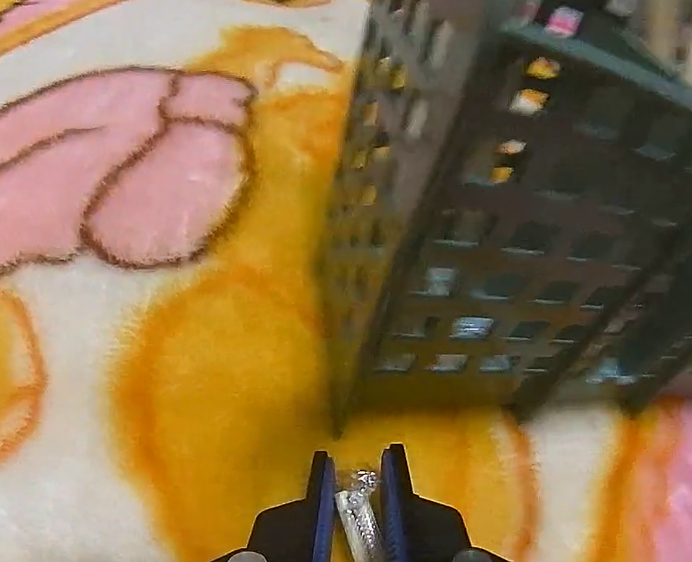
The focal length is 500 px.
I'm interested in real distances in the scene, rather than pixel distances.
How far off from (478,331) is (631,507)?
0.294 ft

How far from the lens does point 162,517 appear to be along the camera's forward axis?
10.6 cm

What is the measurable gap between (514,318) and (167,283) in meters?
0.102

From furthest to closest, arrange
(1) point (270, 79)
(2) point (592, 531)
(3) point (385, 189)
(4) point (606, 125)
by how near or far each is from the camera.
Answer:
(1) point (270, 79) > (2) point (592, 531) > (3) point (385, 189) > (4) point (606, 125)

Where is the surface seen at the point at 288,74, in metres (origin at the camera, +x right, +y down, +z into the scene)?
(-0.030, -0.109, 0.248)

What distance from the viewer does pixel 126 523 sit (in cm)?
10.3

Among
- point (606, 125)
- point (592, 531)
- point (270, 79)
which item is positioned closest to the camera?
point (606, 125)

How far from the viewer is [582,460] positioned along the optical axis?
0.459ft

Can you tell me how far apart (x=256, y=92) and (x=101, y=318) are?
5.56 inches

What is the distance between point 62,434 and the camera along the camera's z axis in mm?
112

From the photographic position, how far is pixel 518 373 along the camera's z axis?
130 millimetres

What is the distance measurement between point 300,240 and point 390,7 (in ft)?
0.303

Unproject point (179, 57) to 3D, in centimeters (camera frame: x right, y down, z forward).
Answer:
(-8.8, -12.3, 24.3)

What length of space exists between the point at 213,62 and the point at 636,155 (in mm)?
229

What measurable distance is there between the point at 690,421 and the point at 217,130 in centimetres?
22.9

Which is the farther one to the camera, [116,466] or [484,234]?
[116,466]

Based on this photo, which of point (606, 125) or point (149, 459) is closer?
point (606, 125)

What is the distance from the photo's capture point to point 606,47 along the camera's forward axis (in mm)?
110

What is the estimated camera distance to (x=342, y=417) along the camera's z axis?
5.04 inches

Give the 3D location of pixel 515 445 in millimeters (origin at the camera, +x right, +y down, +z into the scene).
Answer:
(51, 48, 138)

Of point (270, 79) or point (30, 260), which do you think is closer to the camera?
point (30, 260)

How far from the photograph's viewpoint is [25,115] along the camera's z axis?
19.3 cm

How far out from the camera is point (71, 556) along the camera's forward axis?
0.094m
